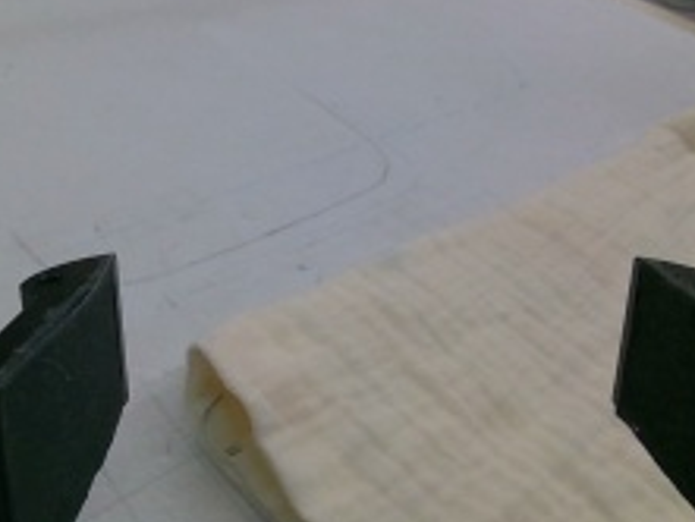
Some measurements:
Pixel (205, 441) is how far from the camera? About 162 mm
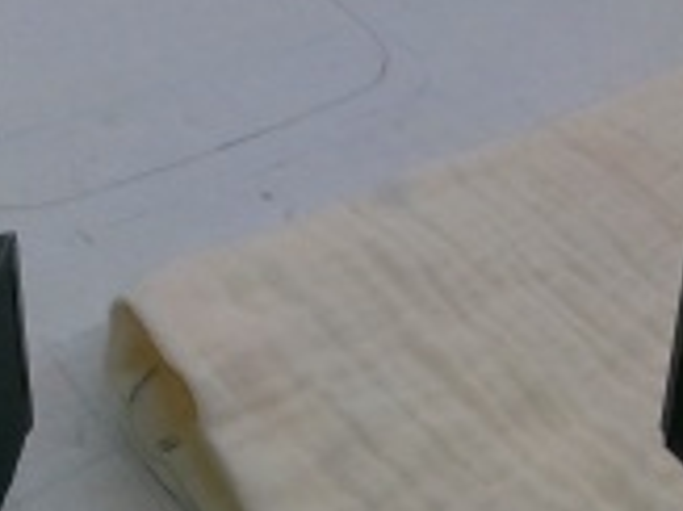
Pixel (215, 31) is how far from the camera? About 252 mm
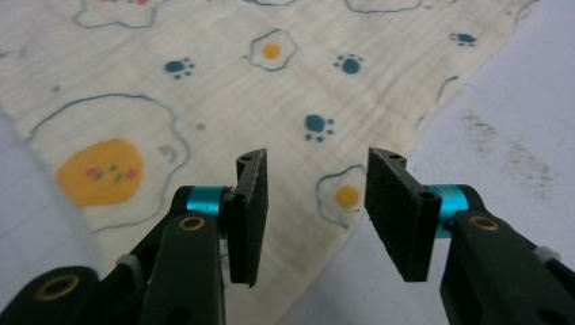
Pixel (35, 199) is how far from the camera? About 124 mm
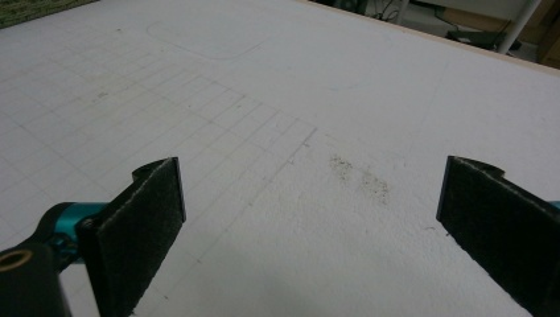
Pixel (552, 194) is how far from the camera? About 210 mm
